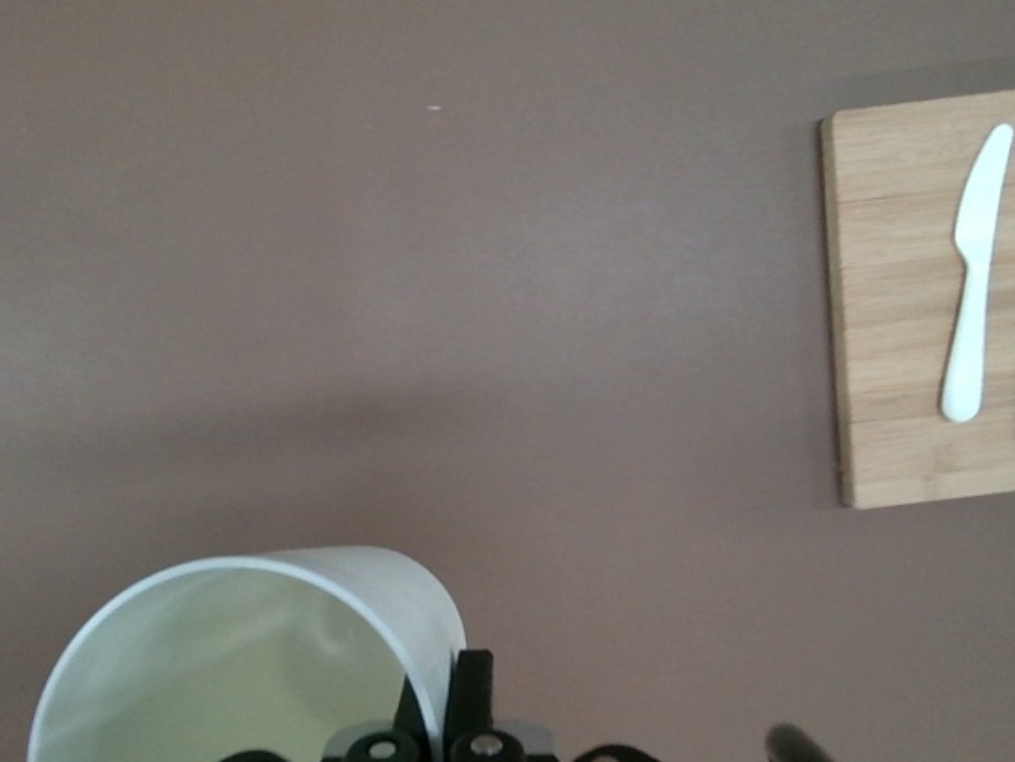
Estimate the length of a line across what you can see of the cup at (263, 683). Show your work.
Actual size ≈ 8.5 cm
Edges: (34, 716), (452, 657)
Size in pixels = sqrt((452 - 34)^2 + (716 - 657)^2) = 422 px
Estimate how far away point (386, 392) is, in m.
0.439
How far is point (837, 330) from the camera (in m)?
0.437
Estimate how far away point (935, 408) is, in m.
0.436
